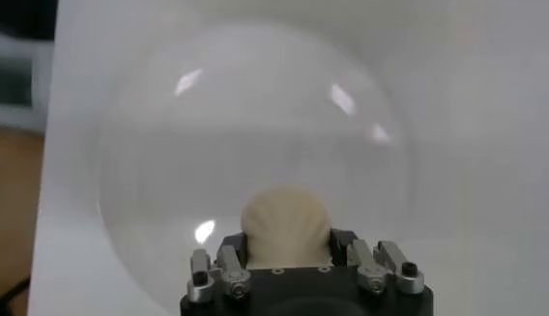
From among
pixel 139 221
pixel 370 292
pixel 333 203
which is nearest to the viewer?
pixel 370 292

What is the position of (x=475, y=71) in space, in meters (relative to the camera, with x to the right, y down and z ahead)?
(0.244, -0.106, 0.388)

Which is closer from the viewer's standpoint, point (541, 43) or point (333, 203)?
point (333, 203)

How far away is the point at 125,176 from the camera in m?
0.317

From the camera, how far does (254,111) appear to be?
344mm

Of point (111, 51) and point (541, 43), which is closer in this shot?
point (111, 51)

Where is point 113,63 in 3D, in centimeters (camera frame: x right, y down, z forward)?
(-16.8, -9.9, 33.3)

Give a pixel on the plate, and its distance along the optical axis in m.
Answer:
[156, 156], 0.325 m

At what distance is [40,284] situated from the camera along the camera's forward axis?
304 millimetres

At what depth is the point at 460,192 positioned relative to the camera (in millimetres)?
373

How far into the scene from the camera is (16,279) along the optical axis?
0.973m

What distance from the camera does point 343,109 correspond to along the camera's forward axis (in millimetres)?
356

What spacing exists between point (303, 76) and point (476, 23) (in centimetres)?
23.4

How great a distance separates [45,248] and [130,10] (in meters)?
0.259

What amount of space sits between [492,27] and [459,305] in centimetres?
33.9

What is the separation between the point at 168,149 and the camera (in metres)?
0.328

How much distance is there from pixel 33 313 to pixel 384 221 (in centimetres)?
37.0

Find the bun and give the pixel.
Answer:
[285, 224]

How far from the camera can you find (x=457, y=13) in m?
0.391
